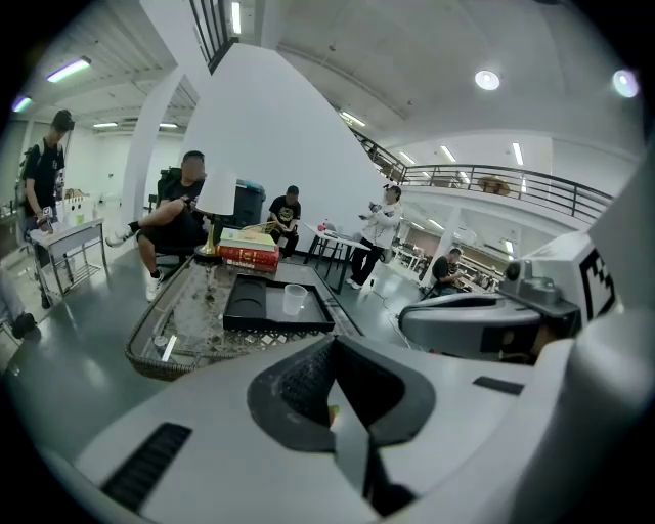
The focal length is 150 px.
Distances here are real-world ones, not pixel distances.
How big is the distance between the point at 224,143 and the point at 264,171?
31.09 inches

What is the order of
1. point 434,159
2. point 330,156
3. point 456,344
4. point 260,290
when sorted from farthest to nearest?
point 434,159 → point 330,156 → point 260,290 → point 456,344

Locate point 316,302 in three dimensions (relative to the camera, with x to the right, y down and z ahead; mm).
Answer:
(-46, 149, 561)

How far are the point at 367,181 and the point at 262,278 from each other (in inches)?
123.73

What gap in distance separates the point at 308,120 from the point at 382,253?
8.336 ft

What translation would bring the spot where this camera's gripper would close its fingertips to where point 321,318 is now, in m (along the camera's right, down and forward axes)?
(-0.032, 0.130, 0.372)

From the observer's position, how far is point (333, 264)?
3106mm

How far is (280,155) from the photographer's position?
2.13 metres

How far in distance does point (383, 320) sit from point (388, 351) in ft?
6.43

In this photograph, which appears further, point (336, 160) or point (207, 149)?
point (336, 160)

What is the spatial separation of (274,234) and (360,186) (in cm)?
195.6

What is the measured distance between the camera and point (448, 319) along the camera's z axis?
0.09m

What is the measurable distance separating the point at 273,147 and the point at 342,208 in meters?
1.62

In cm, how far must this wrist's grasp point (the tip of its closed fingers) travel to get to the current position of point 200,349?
33.8

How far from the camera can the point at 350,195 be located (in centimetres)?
289.1

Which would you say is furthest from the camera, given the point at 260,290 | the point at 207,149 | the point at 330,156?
the point at 330,156

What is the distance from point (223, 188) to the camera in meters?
0.50

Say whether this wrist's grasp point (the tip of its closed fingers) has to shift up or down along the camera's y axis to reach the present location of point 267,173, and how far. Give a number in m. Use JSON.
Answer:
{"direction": "up", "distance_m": 1.476}

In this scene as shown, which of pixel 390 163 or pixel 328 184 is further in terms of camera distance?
pixel 390 163

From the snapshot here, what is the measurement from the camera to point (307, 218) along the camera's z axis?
2712 millimetres

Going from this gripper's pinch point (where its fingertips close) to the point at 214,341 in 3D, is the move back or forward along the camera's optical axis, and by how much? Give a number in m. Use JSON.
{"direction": "forward", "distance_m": 0.169}

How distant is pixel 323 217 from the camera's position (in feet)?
9.28

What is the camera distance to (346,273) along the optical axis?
2990mm

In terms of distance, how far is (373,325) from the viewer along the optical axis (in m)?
1.65

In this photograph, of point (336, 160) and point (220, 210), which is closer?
point (220, 210)

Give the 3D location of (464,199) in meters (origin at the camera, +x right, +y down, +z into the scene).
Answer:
(3.368, -1.583, 2.975)

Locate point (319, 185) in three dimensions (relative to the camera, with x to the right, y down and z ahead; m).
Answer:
(-0.166, -1.361, 2.575)
